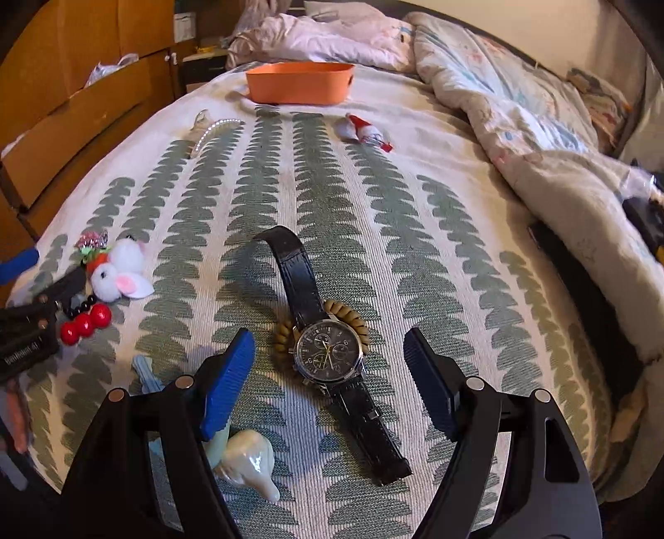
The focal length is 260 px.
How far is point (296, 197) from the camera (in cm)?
22.7
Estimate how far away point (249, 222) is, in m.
0.208
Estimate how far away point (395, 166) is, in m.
0.259
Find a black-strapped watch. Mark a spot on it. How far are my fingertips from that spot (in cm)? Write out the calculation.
Where the fingertips would meet: pixel (330, 336), depth ≈ 12.9 cm
Black-strapped watch: pixel (328, 354), depth ≈ 13.4 cm
Forward = object depth − fingertip depth = 13.4 − 12.9 = 0.5 cm
Right of the fingertips ≈ -0.1 cm
Down from the fingertips ≈ 1.2 cm
Total distance = √(forward² + right² + down²) = √(0.5² + (-0.1)² + 1.2²) = 1.3 cm
